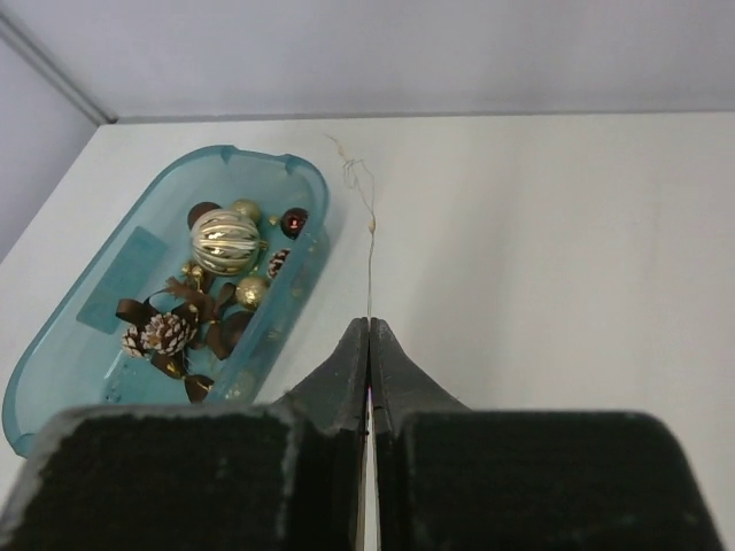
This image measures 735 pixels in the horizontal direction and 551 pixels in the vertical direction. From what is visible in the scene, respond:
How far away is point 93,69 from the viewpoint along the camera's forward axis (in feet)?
2.37

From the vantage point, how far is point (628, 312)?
376 mm

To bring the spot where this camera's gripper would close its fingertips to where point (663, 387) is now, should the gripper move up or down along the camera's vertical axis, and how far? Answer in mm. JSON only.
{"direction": "down", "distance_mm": 67}

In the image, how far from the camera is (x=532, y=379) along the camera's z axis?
37.4cm

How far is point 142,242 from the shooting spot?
20.74 inches

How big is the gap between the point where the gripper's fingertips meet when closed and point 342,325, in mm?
309

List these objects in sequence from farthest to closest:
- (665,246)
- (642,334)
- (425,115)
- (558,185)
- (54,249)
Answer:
(54,249), (425,115), (558,185), (665,246), (642,334)

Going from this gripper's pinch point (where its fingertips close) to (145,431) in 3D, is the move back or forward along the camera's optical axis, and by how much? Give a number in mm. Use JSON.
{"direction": "back", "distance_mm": 116}

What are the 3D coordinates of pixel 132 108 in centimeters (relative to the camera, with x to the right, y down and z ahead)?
(-42.7, -30.2, 79.0)

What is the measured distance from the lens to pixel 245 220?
0.49 meters

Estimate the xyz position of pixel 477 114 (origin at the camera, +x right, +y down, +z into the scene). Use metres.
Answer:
(0.128, -0.201, 0.547)

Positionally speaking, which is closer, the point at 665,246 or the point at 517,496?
the point at 517,496

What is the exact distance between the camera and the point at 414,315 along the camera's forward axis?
43.6 centimetres

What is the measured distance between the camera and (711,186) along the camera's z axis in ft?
1.33

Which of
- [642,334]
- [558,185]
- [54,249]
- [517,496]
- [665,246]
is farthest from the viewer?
[54,249]

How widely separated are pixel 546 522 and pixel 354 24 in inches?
22.13

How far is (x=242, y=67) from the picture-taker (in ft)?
2.02

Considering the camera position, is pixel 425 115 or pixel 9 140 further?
pixel 9 140

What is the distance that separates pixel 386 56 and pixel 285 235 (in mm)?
243

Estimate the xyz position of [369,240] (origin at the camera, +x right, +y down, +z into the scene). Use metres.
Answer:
(-0.004, -0.042, 0.498)

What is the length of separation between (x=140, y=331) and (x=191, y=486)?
0.52m

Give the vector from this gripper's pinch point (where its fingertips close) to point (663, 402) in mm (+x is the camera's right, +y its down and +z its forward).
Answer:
(222, 77, 187)

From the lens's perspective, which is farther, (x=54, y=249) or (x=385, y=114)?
(x=54, y=249)

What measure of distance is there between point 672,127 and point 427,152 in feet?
0.83

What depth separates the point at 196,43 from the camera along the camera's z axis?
60.3 centimetres

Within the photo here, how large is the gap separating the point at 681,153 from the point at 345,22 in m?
0.38

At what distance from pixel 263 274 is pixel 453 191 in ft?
0.76
